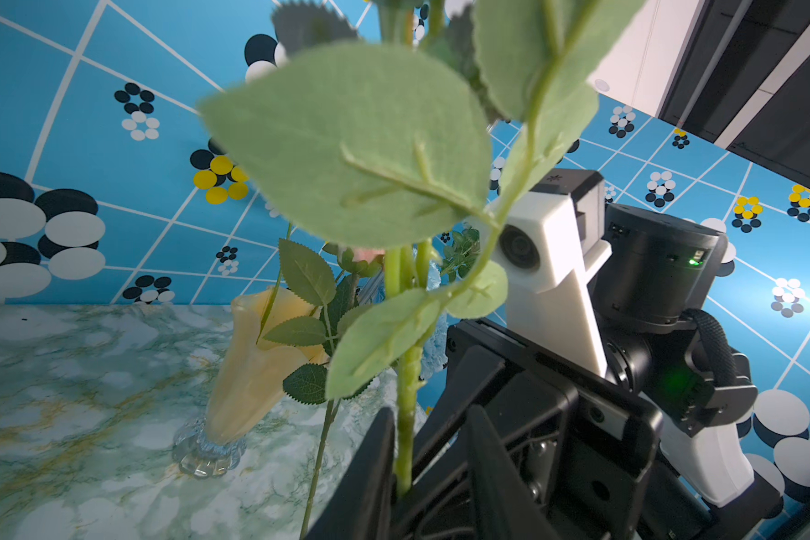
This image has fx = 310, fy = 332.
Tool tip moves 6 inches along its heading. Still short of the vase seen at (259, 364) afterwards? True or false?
True
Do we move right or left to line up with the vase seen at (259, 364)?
Left
